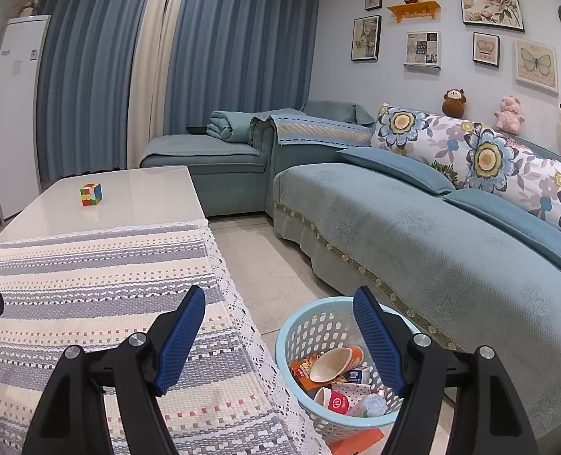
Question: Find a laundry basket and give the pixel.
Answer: (296, 331)

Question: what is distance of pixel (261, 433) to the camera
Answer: The depth is 6.5 inches.

